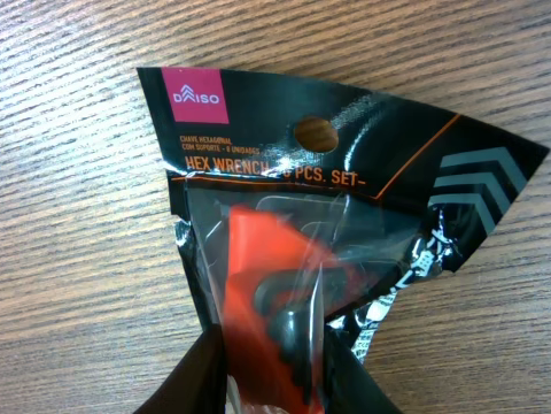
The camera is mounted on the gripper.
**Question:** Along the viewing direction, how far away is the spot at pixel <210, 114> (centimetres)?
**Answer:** About 8.8 cm from the camera.

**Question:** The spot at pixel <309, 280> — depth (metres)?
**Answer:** The depth is 0.088 m.

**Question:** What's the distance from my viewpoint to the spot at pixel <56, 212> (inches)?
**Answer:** The camera is 4.4 in from the spot at pixel <56, 212>.

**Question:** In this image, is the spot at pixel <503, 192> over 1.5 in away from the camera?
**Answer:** Yes.

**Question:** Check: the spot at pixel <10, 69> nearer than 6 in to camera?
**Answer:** Yes.

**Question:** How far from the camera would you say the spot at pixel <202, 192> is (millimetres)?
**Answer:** 96 mm, roughly.

